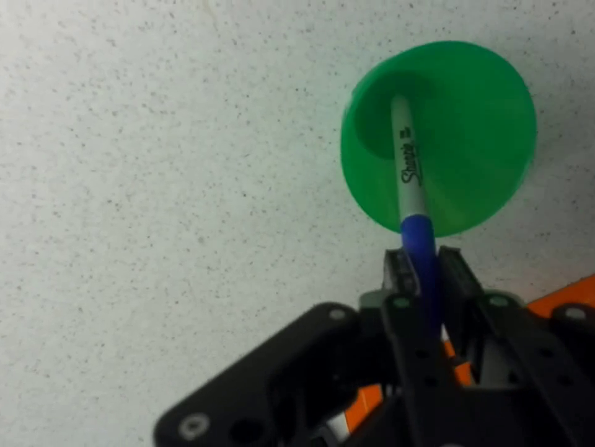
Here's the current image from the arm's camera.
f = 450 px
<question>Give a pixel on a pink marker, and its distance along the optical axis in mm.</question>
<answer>I don't see the pink marker anywhere in the frame.</answer>
